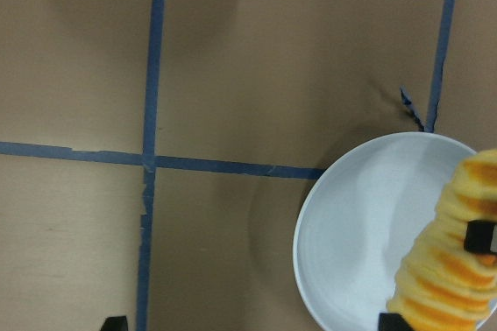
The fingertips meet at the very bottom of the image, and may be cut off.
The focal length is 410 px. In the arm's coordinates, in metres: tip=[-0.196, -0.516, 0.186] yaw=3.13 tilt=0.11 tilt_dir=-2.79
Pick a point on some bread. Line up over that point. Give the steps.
Bread: at (449, 282)
Going straight down, the gripper lands at: (212, 227)
Error right in the image ≈ 0.143 m
Error up in the image ≈ -0.020 m
Image right, in the arm's axes = (cos(yaw), sin(yaw)) = (cos(3.13), sin(3.13)) = (-1.000, 0.012)
Image up, in the arm's axes = (-sin(yaw), cos(yaw)) = (-0.012, -1.000)
Move = error right × image right + error up × image up = 0.143 × (-1.000, 0.012) + (-0.020) × (-0.012, -1.000) = (-0.143, 0.022) m
Target = tip + move = (-0.196, -0.516) + (-0.143, 0.022) = (-0.339, -0.494) m
Length of the move = √((-0.143)² + 0.022²) = 0.145 m
Lined up already (within 0.02 m)? 0.145 ≥ 0.02, so no
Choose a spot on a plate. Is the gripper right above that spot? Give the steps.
Plate: at (348, 256)
Going straight down, the gripper lands at: (212, 227)
Error right in the image ≈ 0.121 m
Error up in the image ≈ -0.031 m
Image right, in the arm's axes = (cos(yaw), sin(yaw)) = (cos(3.13), sin(3.13)) = (-1.000, 0.012)
Image up, in the arm's axes = (-sin(yaw), cos(yaw)) = (-0.012, -1.000)
Move = error right × image right + error up × image up = 0.121 × (-1.000, 0.012) + (-0.031) × (-0.012, -1.000) = (-0.121, 0.032) m
Target = tip + move = (-0.196, -0.516) + (-0.121, 0.032) = (-0.317, -0.484) m
Length of the move = √((-0.121)² + 0.032²) = 0.125 m
Lined up (within 0.02 m)? 0.125 ≥ 0.02, so no
